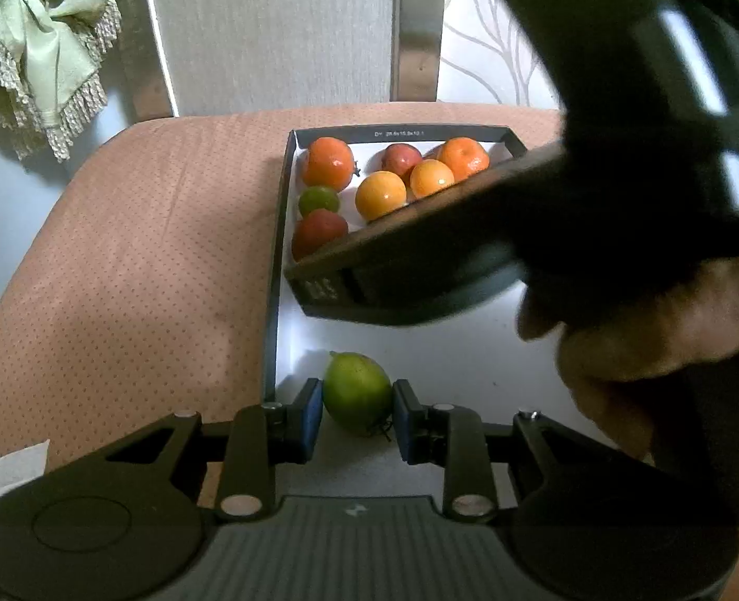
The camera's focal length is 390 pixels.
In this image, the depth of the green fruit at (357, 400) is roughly 5.7 inches.
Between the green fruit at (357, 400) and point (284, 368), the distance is 2.3 inches.
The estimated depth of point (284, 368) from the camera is 7.5 inches.
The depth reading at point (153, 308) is 8.5 inches.
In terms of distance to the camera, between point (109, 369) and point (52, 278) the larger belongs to point (52, 278).
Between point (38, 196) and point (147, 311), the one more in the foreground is point (147, 311).
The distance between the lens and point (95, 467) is 2.4 inches.
